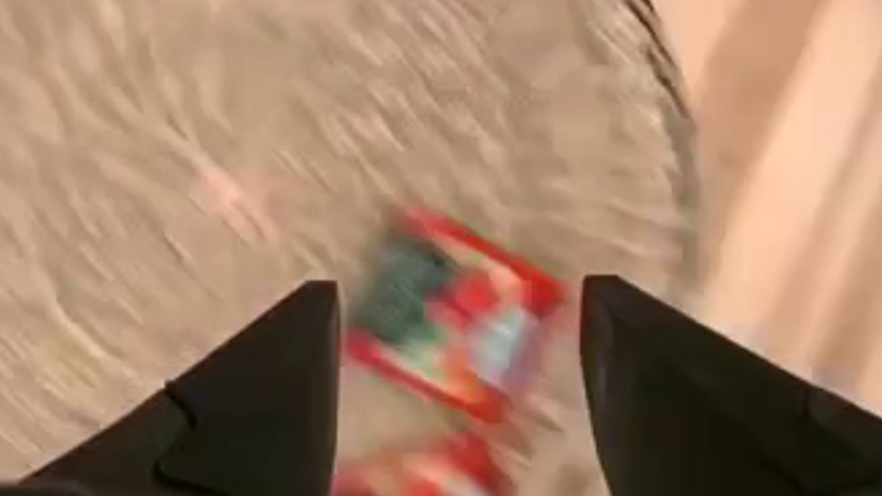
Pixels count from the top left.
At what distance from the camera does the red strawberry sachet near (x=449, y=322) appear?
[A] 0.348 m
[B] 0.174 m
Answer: [A] 0.348 m
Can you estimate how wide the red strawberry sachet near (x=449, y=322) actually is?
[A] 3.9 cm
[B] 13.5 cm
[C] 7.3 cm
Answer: [C] 7.3 cm
